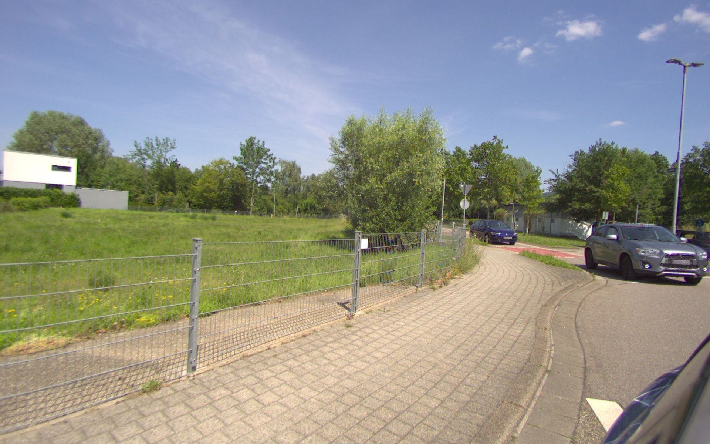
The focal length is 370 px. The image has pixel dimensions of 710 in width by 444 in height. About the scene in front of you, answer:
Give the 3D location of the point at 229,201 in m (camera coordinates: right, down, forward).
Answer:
(-22.13, -2.78, 66.99)

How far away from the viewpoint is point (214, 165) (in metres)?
65.5

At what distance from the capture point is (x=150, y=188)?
77.5 meters

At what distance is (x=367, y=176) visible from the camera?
58.7 feet

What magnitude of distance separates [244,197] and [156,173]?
57.7 feet

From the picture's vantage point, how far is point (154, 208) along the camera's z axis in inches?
2205

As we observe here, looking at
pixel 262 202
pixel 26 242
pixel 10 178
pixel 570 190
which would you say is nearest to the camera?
pixel 26 242

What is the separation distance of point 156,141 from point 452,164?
170ft

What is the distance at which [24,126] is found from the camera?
63.4m

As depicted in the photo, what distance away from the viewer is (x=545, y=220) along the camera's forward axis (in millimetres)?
48145

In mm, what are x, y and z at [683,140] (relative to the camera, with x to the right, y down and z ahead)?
(13584, -3043, 14975)

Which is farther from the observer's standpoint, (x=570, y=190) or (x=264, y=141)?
(x=264, y=141)

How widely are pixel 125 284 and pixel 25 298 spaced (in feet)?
7.11

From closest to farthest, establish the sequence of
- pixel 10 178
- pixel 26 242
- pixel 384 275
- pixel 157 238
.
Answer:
pixel 384 275 → pixel 26 242 → pixel 157 238 → pixel 10 178

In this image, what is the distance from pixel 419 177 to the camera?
19197 millimetres

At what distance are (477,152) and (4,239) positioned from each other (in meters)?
46.8

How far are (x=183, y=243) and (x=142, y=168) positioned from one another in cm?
5566

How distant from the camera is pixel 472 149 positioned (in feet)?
160

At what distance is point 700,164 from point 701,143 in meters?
2.15

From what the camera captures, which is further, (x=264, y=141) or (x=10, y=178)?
(x=264, y=141)

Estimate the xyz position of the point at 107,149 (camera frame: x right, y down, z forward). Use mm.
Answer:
(-48517, -13097, 73315)

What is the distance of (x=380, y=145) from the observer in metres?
18.6

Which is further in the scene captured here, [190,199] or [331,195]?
[190,199]
